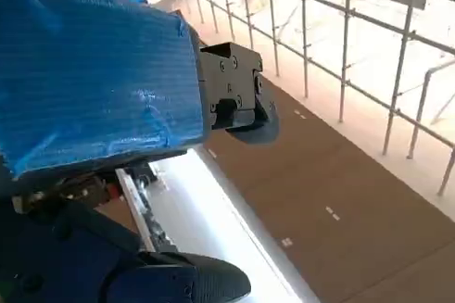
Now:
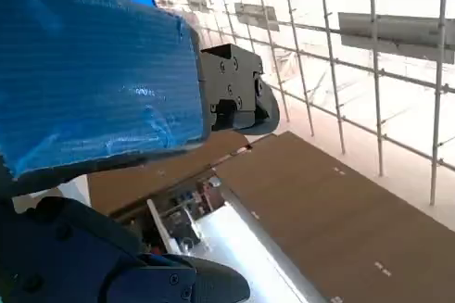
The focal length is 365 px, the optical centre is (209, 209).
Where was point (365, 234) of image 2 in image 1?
[319, 179]
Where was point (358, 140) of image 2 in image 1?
[322, 84]
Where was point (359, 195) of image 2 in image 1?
[317, 140]
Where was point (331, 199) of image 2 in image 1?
[290, 143]
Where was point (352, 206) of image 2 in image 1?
[310, 150]
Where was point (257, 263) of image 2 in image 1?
[212, 203]
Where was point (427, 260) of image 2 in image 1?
[374, 207]
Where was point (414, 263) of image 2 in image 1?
[362, 209]
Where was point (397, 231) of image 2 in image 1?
[349, 177]
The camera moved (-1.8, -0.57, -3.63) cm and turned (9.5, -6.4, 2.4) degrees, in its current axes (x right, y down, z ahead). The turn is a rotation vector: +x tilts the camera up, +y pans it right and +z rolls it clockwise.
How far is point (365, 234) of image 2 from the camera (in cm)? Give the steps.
Match in image 1: (319, 179)
Lens distortion: small
Corrected for the turn = (319, 179) rotated by (-9.5, 6.4, -2.4) degrees = (365, 234)
Parallax in x = 365 - 365 = 0 px, too small to triangulate
Depth: about 209.0 cm
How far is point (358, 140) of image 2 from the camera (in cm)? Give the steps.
Match in image 1: (322, 84)
Lens distortion: small
Corrected for the turn = (322, 84) rotated by (-9.5, 6.4, -2.4) degrees = (358, 140)
Parallax in x = 358 - 358 = 0 px, too small to triangulate
Depth: about 353.7 cm
